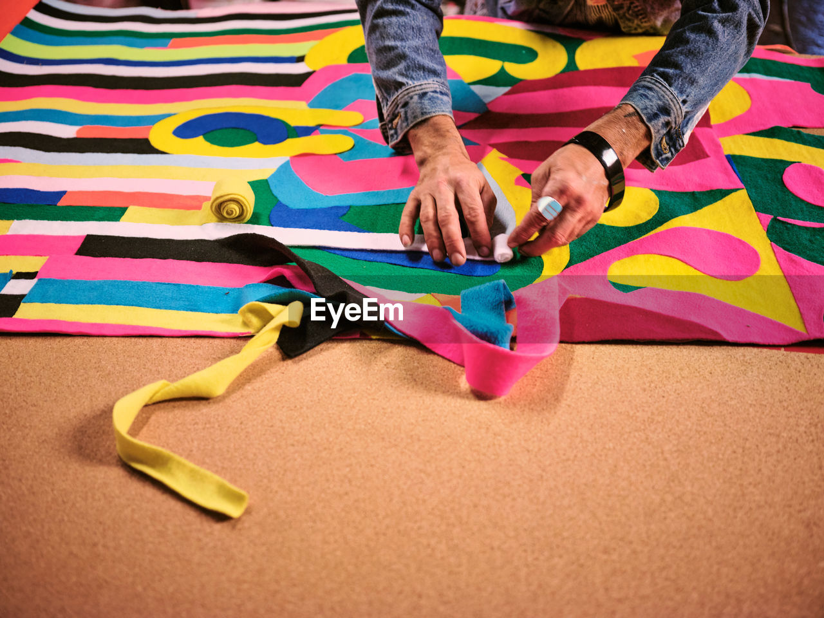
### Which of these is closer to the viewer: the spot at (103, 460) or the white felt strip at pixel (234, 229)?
the spot at (103, 460)

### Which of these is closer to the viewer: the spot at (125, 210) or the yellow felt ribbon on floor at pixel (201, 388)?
the yellow felt ribbon on floor at pixel (201, 388)

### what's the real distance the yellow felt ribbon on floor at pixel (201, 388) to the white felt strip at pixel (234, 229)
324 millimeters

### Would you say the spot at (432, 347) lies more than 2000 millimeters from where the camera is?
nope

